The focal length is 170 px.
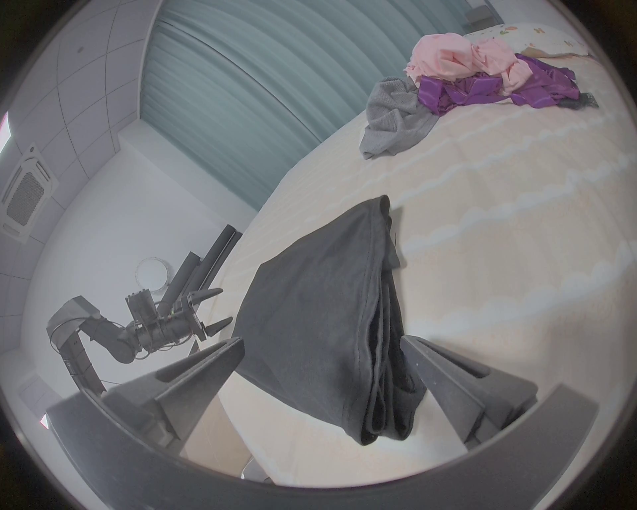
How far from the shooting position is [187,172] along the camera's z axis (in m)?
1.97

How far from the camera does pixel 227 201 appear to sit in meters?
2.34

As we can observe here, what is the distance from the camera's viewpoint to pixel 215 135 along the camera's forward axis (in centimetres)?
159.6

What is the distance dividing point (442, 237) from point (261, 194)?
8.060 feet

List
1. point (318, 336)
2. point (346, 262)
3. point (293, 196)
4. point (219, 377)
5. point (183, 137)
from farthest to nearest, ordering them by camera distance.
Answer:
point (183, 137), point (293, 196), point (346, 262), point (318, 336), point (219, 377)

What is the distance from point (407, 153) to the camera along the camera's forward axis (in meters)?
0.24

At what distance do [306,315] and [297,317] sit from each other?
0.01 m

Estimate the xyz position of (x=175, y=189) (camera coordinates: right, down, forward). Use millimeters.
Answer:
(-2121, -972, 1988)

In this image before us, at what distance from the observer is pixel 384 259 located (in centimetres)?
14.6

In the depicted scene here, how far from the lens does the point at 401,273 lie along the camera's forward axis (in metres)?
0.14

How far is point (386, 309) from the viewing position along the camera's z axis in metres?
0.12

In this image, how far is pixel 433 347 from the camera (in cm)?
6.9

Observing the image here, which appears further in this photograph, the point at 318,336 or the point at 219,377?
the point at 318,336

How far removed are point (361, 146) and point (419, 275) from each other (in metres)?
0.31

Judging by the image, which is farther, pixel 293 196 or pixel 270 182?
pixel 270 182

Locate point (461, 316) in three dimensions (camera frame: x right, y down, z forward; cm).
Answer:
(9.1, 3.9, 8.7)

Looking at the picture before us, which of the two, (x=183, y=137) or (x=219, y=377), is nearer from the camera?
(x=219, y=377)

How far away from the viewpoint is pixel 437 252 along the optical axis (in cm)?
12.4

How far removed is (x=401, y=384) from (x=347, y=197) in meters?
0.28

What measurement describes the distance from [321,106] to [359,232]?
1546 mm

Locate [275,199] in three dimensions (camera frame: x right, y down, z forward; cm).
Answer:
(-24.2, -31.1, 92.5)

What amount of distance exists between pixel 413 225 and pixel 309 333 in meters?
0.15

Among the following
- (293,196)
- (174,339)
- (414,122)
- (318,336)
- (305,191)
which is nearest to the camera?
(318,336)
